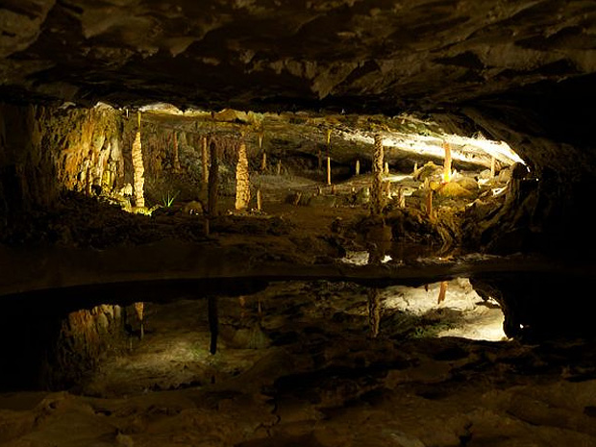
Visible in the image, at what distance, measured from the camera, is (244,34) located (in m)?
4.55

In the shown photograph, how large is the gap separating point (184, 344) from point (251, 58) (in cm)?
345

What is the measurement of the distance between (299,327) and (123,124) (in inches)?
466

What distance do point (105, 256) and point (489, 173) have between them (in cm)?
1596

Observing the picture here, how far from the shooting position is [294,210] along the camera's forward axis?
19.6m

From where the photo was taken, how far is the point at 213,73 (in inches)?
237

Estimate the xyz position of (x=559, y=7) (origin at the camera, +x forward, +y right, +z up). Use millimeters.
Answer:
(3955, 2071, 1710)

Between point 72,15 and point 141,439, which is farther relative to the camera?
point 72,15

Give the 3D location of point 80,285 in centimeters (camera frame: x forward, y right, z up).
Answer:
(914, -394, -111)

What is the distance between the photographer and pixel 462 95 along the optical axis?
7.57 m

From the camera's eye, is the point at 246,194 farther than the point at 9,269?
Yes

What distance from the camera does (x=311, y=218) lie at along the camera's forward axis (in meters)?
17.4

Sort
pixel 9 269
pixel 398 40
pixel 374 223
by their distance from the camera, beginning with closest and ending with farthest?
pixel 398 40
pixel 9 269
pixel 374 223

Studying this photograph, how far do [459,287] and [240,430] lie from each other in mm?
7061

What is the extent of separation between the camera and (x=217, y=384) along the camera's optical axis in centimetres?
455

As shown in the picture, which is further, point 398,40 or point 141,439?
point 398,40

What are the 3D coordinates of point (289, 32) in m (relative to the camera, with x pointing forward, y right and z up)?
(4.46, -0.07, 1.70)

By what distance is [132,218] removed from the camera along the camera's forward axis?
40.5 feet

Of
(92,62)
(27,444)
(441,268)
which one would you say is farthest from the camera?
(441,268)

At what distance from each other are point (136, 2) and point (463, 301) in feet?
22.7

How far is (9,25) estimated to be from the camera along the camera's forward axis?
13.6 ft

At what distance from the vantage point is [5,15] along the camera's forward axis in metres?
4.00

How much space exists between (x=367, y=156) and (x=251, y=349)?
17.6m
